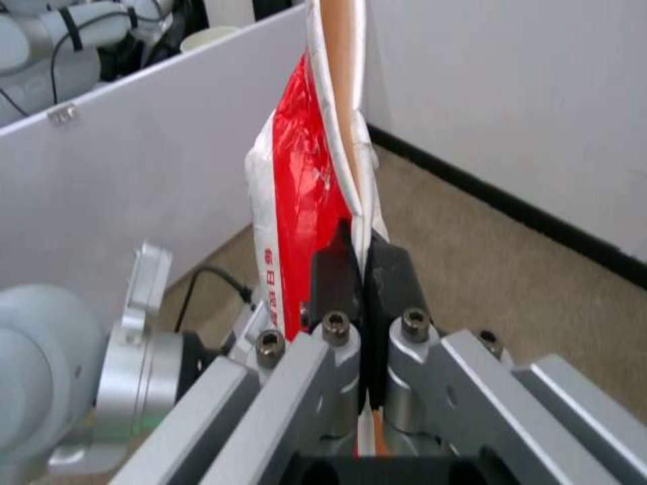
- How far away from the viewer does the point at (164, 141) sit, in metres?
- 0.746 metres.
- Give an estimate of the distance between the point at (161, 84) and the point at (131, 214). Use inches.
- 9.0 inches.
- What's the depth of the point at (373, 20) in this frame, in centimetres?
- 103.6 centimetres.
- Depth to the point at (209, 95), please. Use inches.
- 31.0 inches.
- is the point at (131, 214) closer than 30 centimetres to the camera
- Nope.
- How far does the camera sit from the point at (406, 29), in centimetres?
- 97.5 centimetres.
